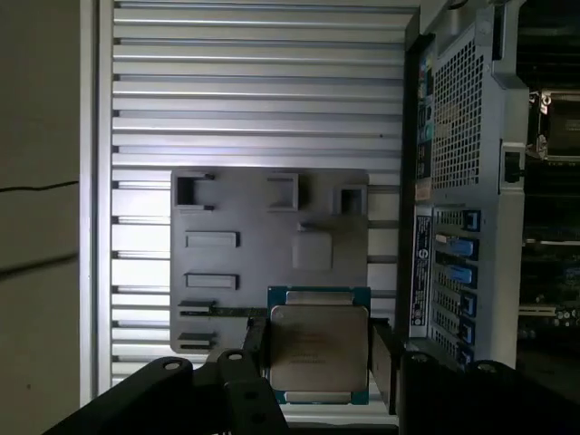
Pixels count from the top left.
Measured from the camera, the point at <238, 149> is 39.9 cm away.
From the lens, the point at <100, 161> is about 39.9 cm away.
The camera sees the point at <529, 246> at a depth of 38.3 cm.
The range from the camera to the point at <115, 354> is 40.9 cm.
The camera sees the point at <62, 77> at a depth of 121.1 cm.
